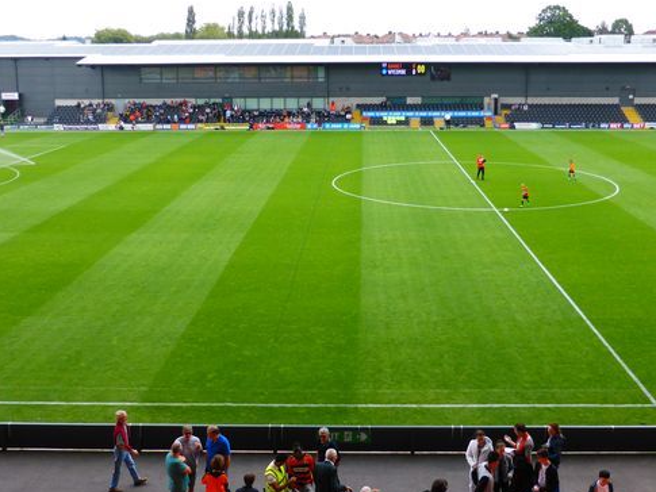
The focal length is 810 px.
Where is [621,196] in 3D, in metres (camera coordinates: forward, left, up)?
(42.35, -15.43, 2.60)

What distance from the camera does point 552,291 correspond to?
2699cm

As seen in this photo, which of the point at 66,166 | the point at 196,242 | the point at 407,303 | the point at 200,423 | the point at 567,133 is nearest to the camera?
the point at 200,423

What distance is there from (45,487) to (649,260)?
898 inches

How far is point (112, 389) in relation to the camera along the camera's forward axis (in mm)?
20236

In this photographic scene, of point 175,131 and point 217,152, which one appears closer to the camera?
point 217,152

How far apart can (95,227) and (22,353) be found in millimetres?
14775

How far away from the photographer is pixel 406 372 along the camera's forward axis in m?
20.9

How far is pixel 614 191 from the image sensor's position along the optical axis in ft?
144

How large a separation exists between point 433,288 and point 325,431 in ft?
44.6

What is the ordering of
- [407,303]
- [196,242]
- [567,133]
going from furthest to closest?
[567,133], [196,242], [407,303]

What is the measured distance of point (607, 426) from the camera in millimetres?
17219

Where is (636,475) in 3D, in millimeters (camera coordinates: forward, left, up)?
(16112, -6057, -4491)

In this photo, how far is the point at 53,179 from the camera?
164 ft

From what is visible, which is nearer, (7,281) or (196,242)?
(7,281)

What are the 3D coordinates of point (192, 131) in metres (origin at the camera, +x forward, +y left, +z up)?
(78.15, 13.04, 11.04)

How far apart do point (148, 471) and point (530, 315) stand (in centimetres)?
1295

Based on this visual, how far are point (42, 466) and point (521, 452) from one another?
375 inches

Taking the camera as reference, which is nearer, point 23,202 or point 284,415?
point 284,415

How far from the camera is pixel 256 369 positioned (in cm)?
2122

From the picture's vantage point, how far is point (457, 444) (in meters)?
17.0

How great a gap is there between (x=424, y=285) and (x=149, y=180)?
85.9ft

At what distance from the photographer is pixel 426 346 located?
22.5 metres
